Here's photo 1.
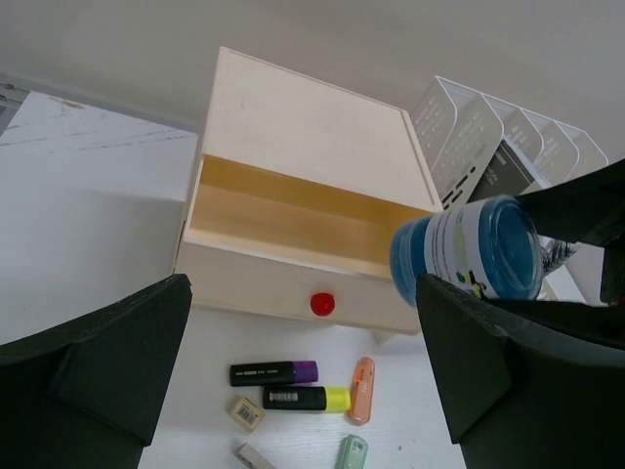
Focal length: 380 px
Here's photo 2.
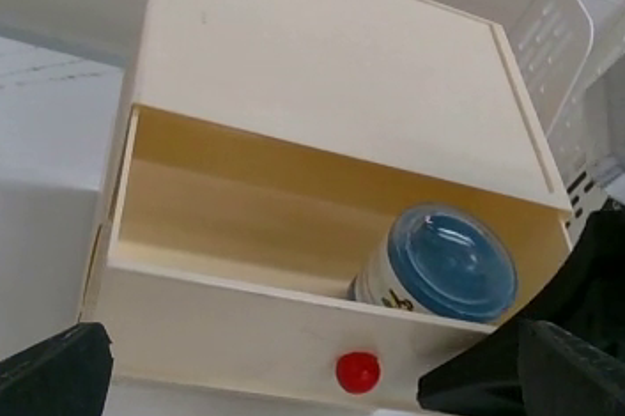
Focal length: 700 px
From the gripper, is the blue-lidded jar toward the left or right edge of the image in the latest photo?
Right
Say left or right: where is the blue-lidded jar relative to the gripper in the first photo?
Right
